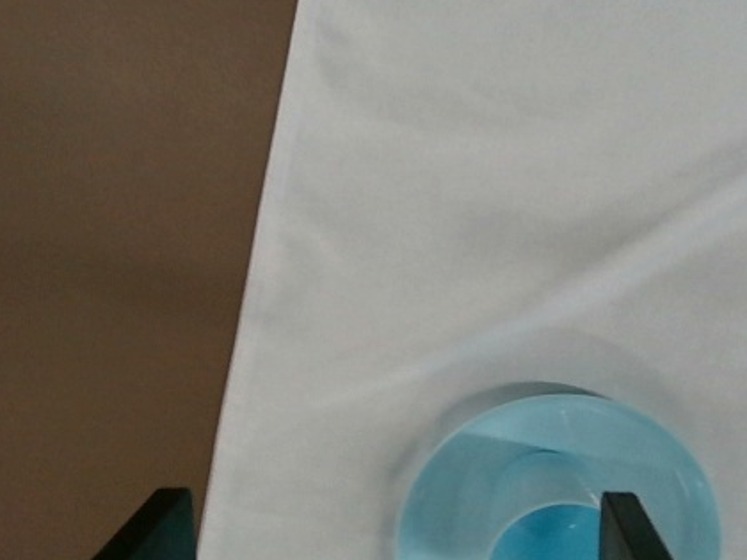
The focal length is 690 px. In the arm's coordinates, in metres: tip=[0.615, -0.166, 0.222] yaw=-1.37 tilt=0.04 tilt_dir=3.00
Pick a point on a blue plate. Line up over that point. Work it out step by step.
Blue plate: at (454, 520)
Where the gripper would land: (426, 331)
Error right in the image ≈ 0.014 m
Error up in the image ≈ -0.112 m
Image right, in the arm's axes = (cos(yaw), sin(yaw)) = (cos(-1.37), sin(-1.37)) = (0.199, -0.980)
Image up, in the arm's axes = (-sin(yaw), cos(yaw)) = (0.980, 0.199)
Move = error right · image right + error up · image up = 0.014 · (0.199, -0.980) + (-0.112) · (0.980, 0.199) = (-0.107, -0.036) m
New position = tip + move = (0.615, -0.166) + (-0.107, -0.036) = (0.508, -0.202) m
Length of the move = √((-0.107)² + (-0.036)²) = 0.113 m
Lined up already (within 0.02 m)? 0.113 ≥ 0.02, so no
